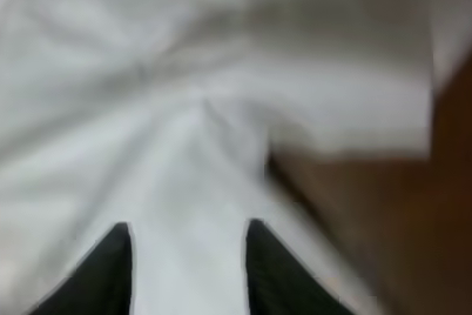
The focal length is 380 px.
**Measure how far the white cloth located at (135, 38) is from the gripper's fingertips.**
15.2cm

